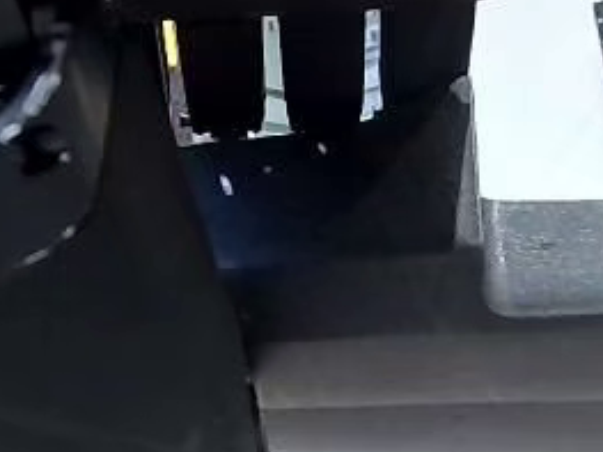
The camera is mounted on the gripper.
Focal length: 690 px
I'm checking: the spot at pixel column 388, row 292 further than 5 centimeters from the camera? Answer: Yes
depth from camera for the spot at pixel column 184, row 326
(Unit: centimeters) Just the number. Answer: 6.8
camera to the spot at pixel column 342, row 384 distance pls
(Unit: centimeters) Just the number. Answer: 9.8
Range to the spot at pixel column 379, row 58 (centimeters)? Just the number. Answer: 10.4
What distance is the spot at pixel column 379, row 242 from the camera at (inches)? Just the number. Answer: 3.8
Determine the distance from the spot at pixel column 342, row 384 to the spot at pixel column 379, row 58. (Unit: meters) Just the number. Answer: 0.048
